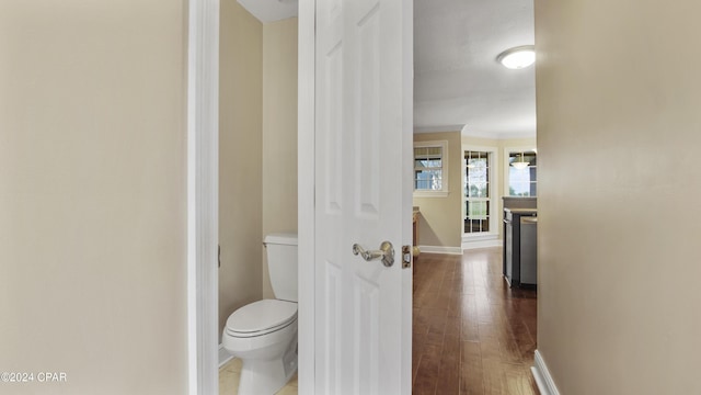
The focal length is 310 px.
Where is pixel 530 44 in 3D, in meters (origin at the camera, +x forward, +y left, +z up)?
(2.82, -1.63, 1.38)

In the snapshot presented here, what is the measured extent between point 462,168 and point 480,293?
129 inches

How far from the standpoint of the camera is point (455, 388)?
5.91 feet

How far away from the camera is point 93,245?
1.91 feet

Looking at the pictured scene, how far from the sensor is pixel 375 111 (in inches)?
37.7

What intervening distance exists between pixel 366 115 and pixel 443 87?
10.9 ft

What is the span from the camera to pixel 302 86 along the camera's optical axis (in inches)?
50.7

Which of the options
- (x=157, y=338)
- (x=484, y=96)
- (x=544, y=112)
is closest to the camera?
(x=157, y=338)

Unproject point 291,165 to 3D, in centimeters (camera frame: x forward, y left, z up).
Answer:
(224, 42, 23)

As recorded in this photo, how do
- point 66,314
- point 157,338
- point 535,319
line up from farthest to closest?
point 535,319
point 157,338
point 66,314

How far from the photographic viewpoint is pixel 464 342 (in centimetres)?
235

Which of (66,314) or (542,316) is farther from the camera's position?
(542,316)

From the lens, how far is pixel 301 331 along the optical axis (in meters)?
1.31

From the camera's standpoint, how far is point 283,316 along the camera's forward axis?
1.71 m

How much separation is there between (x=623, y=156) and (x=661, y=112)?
0.21 meters

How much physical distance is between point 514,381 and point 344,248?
154 cm

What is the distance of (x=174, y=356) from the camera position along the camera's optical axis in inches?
29.2

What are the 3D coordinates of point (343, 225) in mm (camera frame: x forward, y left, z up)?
(1117, 25, -100)

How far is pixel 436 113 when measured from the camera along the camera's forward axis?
5.12 meters

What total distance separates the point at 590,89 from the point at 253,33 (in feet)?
6.88

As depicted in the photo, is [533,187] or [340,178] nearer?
[340,178]

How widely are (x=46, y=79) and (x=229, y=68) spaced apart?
5.61ft

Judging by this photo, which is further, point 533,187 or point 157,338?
point 533,187
